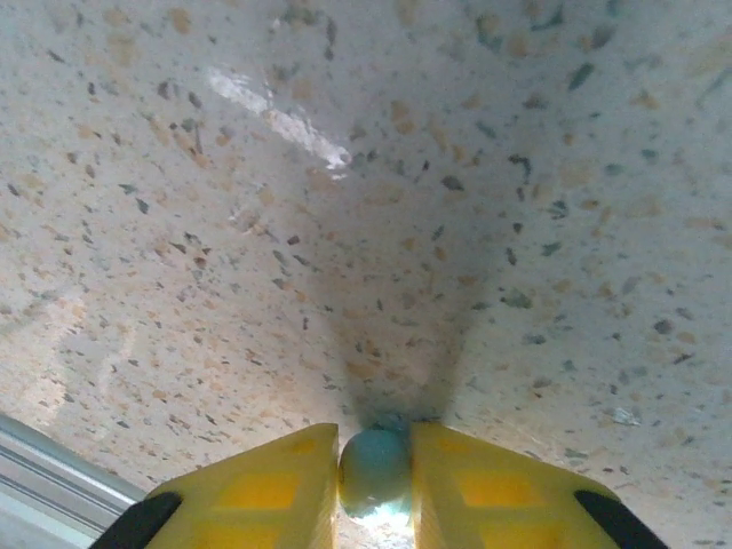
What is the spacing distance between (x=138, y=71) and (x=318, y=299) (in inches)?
1.67

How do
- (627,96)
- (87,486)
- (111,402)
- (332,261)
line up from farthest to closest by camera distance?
(87,486), (111,402), (332,261), (627,96)

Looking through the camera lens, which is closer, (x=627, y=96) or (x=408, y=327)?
(x=627, y=96)

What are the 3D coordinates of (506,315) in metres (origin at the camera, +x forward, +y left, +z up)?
(0.069, -0.021, -0.006)

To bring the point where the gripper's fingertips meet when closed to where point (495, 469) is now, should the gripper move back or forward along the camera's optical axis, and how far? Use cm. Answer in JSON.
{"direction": "back", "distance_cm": 2.3}

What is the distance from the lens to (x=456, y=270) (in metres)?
0.07

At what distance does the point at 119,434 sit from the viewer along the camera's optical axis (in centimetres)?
12.7

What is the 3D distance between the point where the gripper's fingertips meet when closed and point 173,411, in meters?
0.05

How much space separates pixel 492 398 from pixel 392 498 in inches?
1.10

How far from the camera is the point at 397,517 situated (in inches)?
3.50

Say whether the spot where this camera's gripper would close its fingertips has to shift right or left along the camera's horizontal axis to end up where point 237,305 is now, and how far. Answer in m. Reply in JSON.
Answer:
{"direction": "left", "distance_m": 0.026}

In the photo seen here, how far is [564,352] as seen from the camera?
0.07m

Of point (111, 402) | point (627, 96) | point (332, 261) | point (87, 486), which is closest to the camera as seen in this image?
point (627, 96)

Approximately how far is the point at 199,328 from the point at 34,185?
0.04 meters

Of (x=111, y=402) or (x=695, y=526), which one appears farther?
(x=111, y=402)

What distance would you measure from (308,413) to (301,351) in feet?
0.06

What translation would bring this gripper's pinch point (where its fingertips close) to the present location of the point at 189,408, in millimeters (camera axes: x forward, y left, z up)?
(16, 45, 3)

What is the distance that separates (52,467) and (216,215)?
0.464ft

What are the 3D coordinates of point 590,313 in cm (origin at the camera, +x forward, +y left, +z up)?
(6.5, -3.2, -0.5)

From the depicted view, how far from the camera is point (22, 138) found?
73mm

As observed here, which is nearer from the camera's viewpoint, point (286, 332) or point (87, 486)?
point (286, 332)

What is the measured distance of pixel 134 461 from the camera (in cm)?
13.5

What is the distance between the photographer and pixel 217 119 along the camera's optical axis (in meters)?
0.06

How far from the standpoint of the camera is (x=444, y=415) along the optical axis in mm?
86

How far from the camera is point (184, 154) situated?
67mm

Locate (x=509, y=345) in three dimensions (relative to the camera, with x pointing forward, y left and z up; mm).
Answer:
(72, -23, -11)
